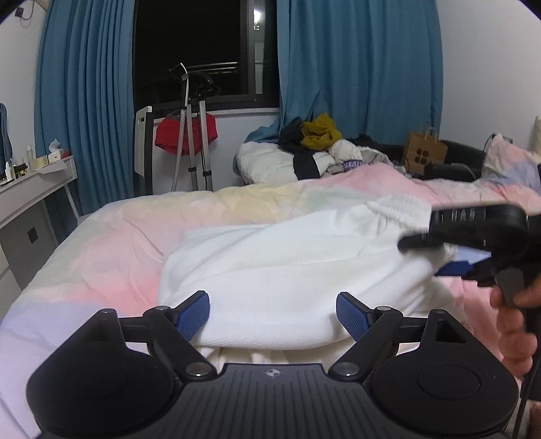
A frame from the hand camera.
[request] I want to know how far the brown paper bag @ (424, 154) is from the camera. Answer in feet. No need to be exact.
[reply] Around 5 feet
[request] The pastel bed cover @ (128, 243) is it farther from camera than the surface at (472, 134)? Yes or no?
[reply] No
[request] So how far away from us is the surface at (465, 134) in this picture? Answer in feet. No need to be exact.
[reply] Around 5 feet
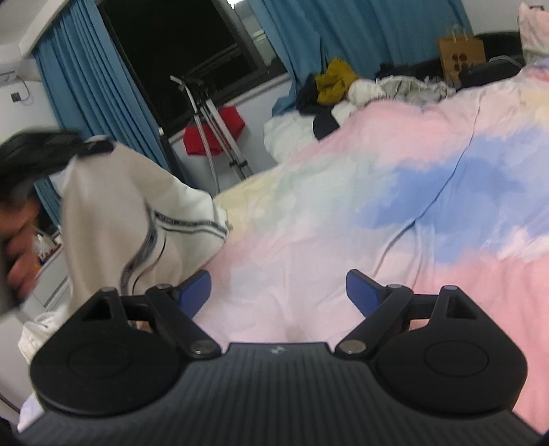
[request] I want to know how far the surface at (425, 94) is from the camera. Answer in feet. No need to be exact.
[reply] Around 3 feet
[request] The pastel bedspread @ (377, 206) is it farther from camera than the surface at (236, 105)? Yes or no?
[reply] No
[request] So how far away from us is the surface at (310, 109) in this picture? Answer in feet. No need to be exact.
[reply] Around 4 feet
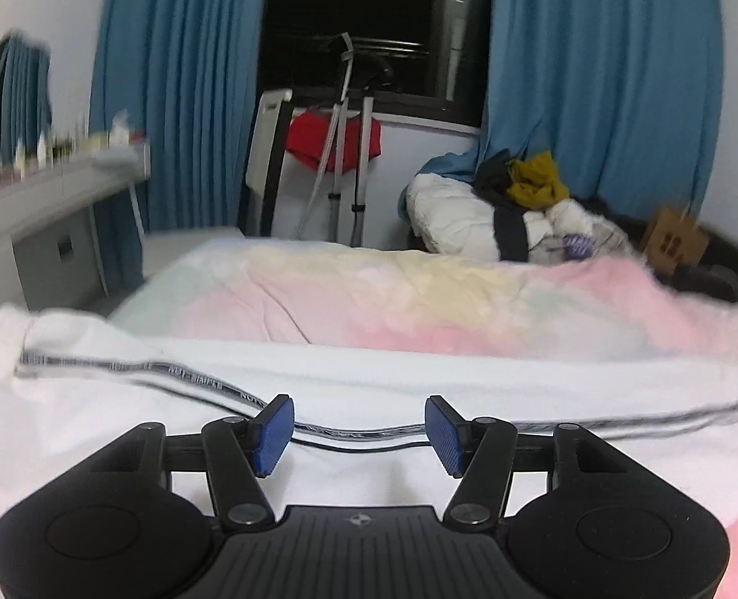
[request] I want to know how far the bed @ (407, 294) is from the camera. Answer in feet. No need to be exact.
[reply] Around 2 feet
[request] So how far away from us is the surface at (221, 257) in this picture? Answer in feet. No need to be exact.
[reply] Around 2 feet
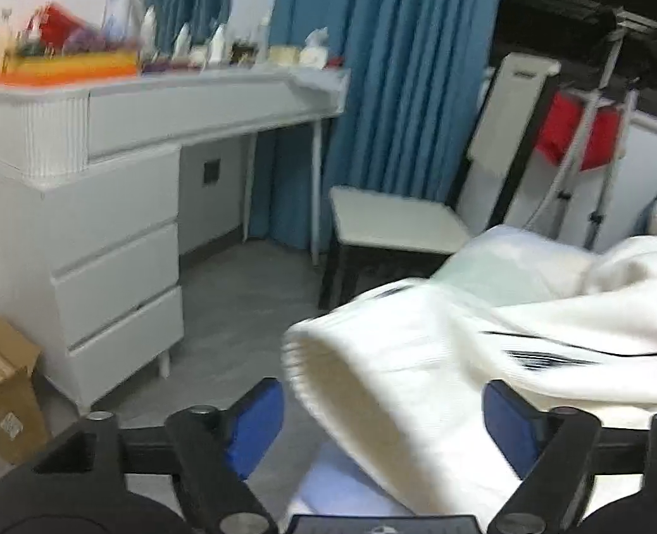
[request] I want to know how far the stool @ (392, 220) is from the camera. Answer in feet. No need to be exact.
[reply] Around 5 feet
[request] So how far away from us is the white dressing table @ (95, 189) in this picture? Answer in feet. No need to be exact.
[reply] Around 3 feet
